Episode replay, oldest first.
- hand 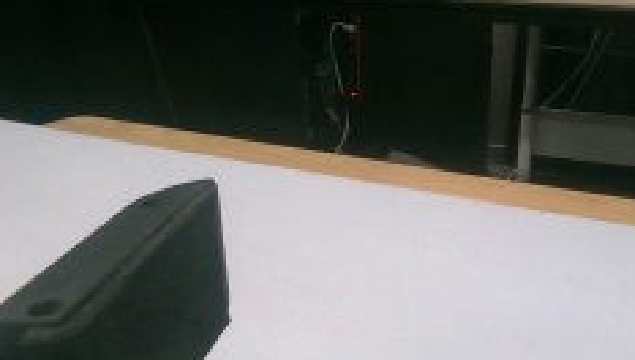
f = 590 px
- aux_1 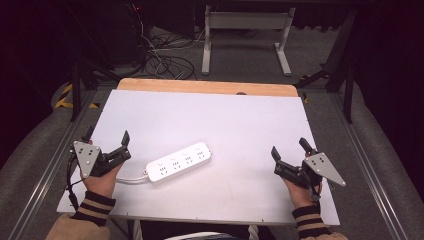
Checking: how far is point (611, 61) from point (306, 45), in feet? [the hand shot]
3.6
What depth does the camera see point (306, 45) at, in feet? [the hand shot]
6.5
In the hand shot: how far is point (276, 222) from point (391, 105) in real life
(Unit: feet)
6.6
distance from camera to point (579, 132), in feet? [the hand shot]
5.6
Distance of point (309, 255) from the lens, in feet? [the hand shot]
1.3
